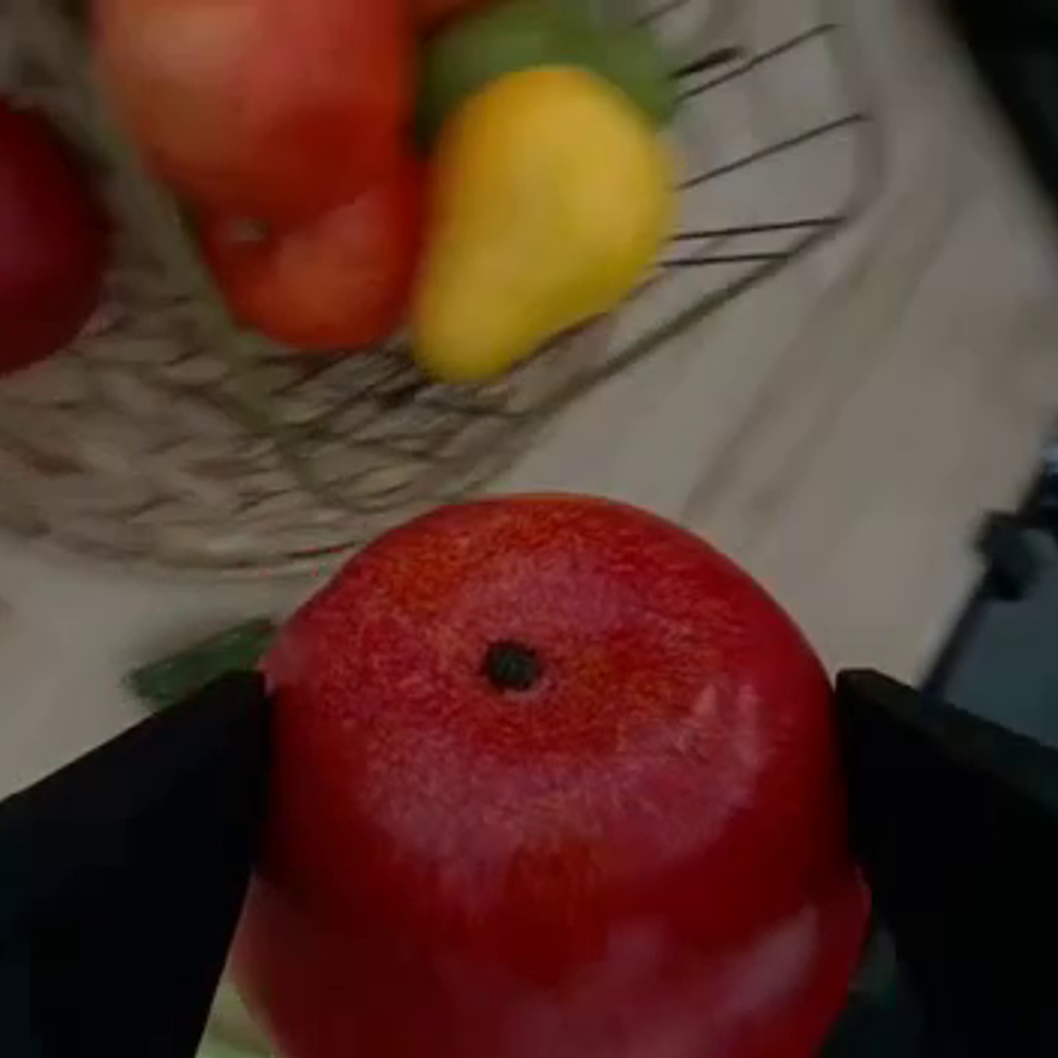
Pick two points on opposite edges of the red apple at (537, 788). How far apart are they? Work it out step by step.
Actual size ≈ 5.8 cm
Edges: (272, 788), (840, 788)
Size in pixels = 840 - 272 = 568 px
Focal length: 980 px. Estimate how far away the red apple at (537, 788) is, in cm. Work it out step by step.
Depth = focal length · actual size / size in pixels = 980 · 5.8 / 568 = 10.0 cm
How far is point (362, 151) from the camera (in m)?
0.248
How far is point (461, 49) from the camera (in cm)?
31.6
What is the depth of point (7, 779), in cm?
33.0
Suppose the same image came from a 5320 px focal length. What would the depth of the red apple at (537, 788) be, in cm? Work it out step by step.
Depth = focal length · actual size / size in pixels = 5320 · 5.8 / 568 = 54.3 cm
